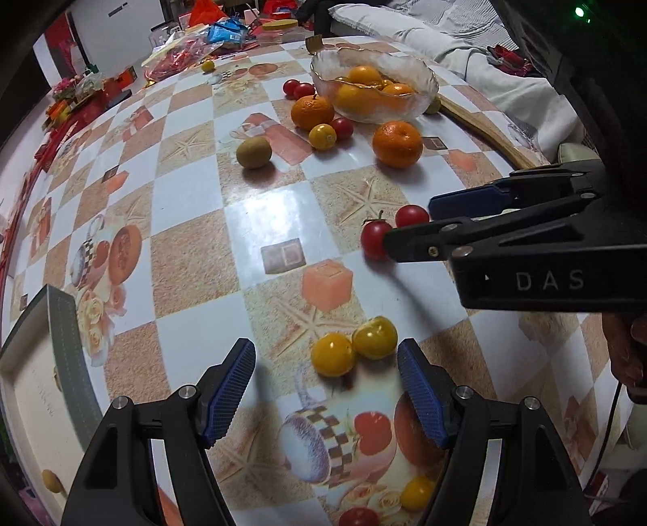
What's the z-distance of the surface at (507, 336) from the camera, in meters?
Maybe 0.133 m.
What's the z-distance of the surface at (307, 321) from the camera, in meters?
Maybe 0.136 m.
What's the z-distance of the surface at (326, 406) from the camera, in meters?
Maybe 0.120 m.
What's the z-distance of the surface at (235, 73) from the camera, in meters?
Maybe 0.250 m.
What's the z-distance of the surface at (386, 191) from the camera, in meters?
Maybe 0.170 m.
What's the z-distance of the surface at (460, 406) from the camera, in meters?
Maybe 0.067 m.
